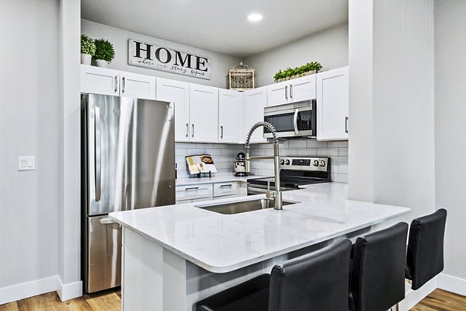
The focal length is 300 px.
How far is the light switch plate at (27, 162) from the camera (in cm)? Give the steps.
Opposite edges: (18, 163), (35, 163)
Actual span ≈ 14.8 cm
Span in pixels = 35 - 18 = 17 px
Distance from the camera = focal length × actual span / span in pixels = 300 × 14.8 / 17 = 261.2 cm
